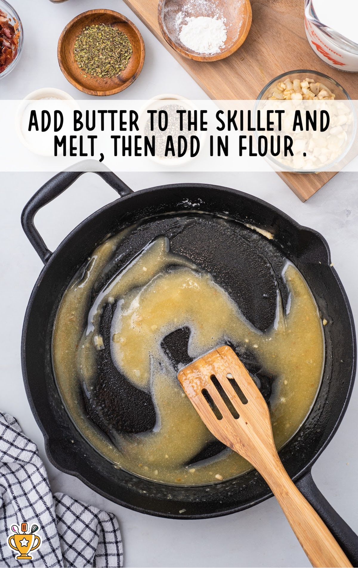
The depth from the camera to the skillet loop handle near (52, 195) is 589 mm.
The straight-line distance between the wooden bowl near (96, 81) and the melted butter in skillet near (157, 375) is 296 mm.
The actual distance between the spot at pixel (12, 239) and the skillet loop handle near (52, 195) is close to 102 mm.
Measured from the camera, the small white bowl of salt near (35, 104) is 658 mm away.
